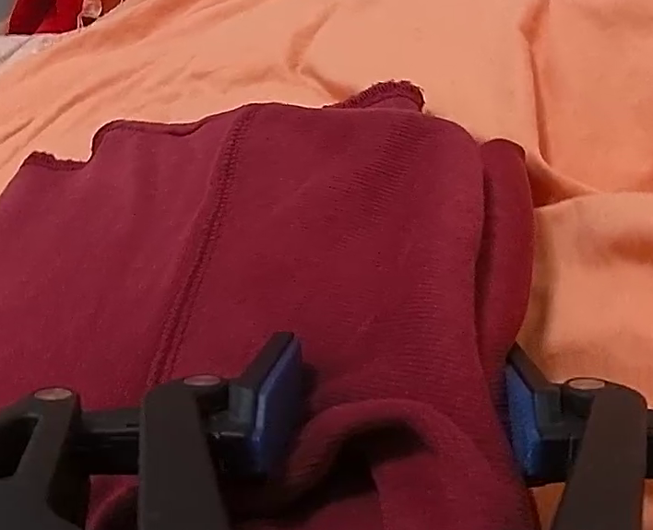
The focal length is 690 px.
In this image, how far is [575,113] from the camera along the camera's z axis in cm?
23.7

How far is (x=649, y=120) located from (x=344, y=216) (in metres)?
0.136

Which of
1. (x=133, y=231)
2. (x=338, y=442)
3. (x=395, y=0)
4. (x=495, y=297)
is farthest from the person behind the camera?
(x=395, y=0)

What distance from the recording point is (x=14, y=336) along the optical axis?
175 mm

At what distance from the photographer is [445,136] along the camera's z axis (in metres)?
0.161

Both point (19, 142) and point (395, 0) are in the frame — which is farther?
point (19, 142)

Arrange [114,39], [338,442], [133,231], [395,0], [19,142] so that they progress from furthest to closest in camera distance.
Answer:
[114,39] > [19,142] > [395,0] > [133,231] > [338,442]

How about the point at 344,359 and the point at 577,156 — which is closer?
the point at 344,359

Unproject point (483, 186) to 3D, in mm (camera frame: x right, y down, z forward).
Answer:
(36, -18, 152)

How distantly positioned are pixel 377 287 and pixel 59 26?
136.8 centimetres

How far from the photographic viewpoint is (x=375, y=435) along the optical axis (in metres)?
0.115

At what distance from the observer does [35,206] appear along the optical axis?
23.8 cm

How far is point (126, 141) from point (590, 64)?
0.205 metres

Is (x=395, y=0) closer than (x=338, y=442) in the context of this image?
No

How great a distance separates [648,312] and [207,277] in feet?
0.361

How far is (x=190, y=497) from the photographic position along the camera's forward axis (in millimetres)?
74

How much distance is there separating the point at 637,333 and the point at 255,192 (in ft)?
0.349

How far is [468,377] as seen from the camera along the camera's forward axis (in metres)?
0.117

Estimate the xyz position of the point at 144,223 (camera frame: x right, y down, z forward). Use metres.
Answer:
(-0.056, -0.012, 0.205)

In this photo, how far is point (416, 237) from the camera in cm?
14.5

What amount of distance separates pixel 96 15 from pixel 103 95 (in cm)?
97.9

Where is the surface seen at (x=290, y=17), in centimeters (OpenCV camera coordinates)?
(-2.7, -16.8, 44.6)

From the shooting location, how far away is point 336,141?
7.10 inches
